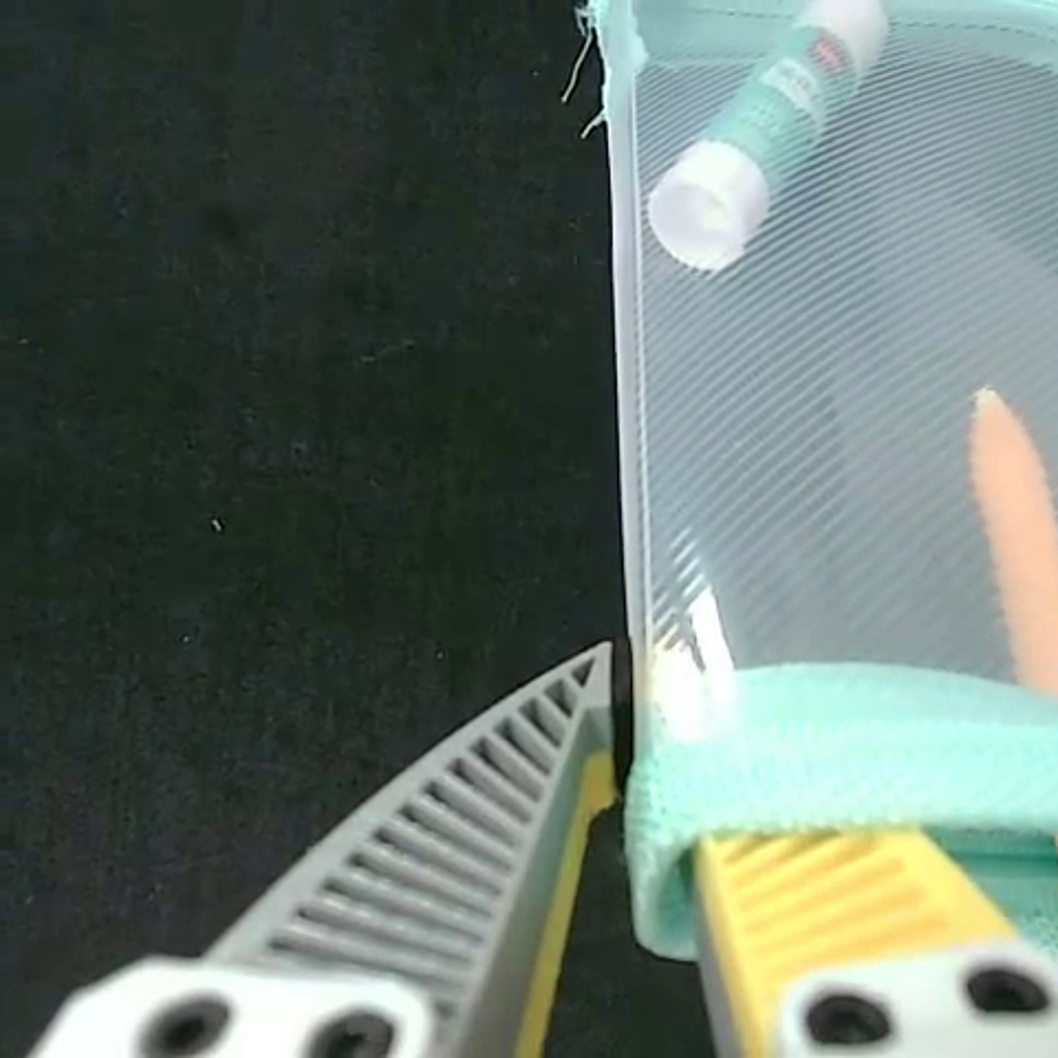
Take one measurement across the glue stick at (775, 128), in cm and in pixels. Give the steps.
True size ≈ 2.0 cm
Endpoints: (732, 98), (809, 152)
Size in the image = √((809 − 732)² + (152 − 98)²) = 94 px
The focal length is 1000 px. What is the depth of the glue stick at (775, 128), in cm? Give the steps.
Depth = focal length × true size ÷ size in the image = 1000 × 2.0 ÷ 94 = 21.3 cm
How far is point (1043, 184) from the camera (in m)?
0.216
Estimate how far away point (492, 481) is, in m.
0.235
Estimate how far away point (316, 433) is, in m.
0.234
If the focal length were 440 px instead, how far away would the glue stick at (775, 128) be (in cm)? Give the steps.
Depth = focal length × true size ÷ size in the image = 440 × 2.0 ÷ 94 = 9.4 cm
